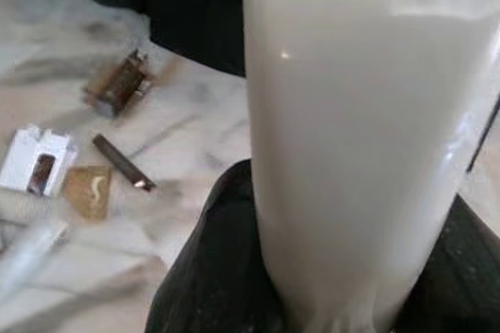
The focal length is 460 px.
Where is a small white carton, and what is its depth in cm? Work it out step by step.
Pixel: (34, 157)
Edges: (30, 193), (46, 129)
Size in pixels = √((46 - 30)² + (193 - 129)²) = 66 px
Actual size ≈ 13.9 cm
Distance = focal length · actual size / size in pixels = 460 · 13.9 / 66 = 96.9 cm
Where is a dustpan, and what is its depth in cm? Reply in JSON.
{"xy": [384, 97], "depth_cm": 6.4}
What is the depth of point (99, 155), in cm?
100.7
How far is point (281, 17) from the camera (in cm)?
6.2
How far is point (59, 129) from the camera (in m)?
1.047
